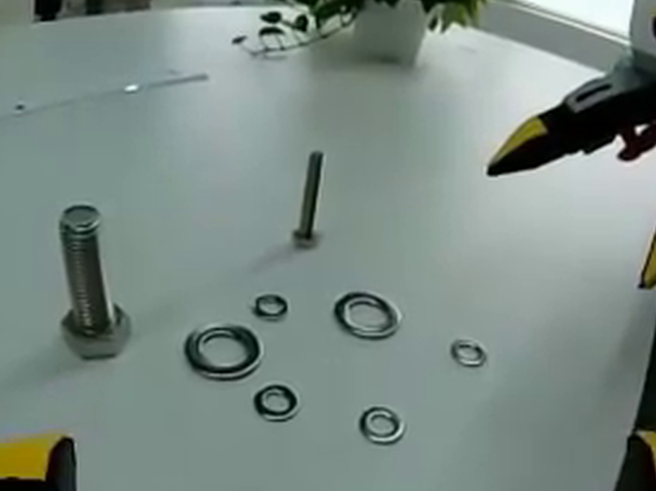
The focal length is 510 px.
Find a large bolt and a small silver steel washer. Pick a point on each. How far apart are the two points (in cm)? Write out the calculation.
Large bolt: pixel (96, 326), depth ≈ 21.1 cm
Small silver steel washer: pixel (345, 302), depth ≈ 27.9 cm
Gap across the image ≈ 11.5 cm
Depth gap = 27.9 − 21.1 = 6.8 cm
Distance = √(gap across the image² + depth gap²) = √(11.5² + 6.8²) = 13.4 cm
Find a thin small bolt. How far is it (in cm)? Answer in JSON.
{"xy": [302, 235], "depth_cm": 32.5}
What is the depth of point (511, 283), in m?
0.323
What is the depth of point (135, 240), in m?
0.299
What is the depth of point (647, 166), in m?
0.665
